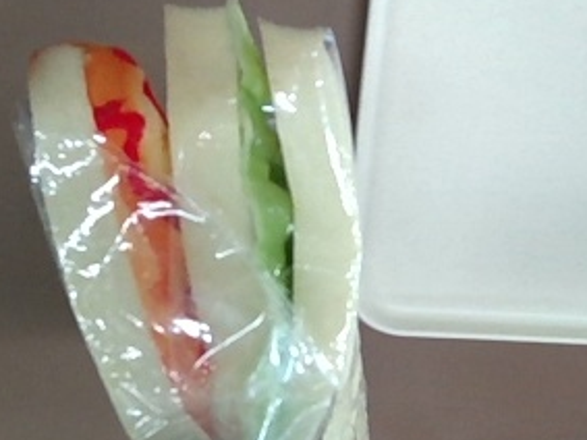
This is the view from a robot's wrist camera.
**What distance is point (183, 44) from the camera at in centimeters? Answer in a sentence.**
Point (183, 44) is at a depth of 15.1 cm.

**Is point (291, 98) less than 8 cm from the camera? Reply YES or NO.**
NO

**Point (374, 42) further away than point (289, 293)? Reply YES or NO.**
YES

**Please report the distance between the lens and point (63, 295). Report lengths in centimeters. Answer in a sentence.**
The distance from the camera to point (63, 295) is 41.1 cm.

